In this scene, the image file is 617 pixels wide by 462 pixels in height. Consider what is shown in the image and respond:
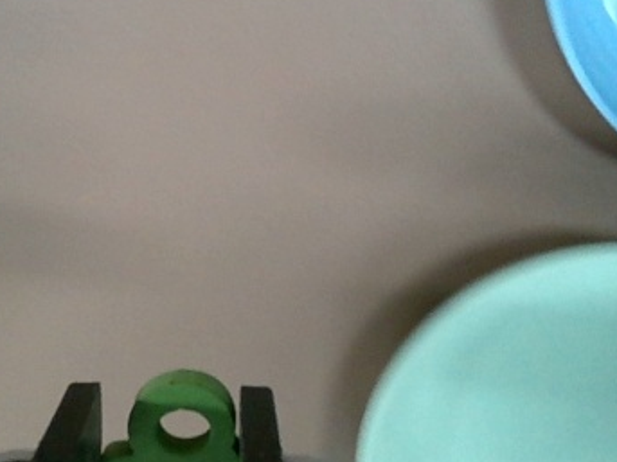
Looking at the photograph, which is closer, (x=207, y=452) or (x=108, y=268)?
(x=207, y=452)

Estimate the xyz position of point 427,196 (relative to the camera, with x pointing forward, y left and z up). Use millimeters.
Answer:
(299, -49, 15)

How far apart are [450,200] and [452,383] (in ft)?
0.266

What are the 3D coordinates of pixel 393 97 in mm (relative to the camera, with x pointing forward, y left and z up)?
(284, -33, 54)

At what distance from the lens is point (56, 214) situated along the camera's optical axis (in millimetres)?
286

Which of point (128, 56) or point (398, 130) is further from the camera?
point (398, 130)

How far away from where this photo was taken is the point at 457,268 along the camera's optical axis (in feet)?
1.021

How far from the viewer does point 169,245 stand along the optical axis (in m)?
0.295

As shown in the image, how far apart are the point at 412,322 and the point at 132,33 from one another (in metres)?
0.172

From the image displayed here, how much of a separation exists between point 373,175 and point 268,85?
2.25 inches

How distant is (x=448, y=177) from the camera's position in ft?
0.975

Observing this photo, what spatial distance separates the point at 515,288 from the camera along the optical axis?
303 millimetres

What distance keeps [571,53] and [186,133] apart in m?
0.148

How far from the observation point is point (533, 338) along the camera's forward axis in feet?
1.044

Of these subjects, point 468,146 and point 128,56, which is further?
point 468,146

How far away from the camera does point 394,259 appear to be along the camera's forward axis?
0.307 metres

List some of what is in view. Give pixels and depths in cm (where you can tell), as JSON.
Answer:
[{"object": "lime green letter", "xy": [180, 432]}, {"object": "green plate", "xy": [587, 435], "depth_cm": 33.7}]

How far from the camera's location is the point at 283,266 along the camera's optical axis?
30.3 cm
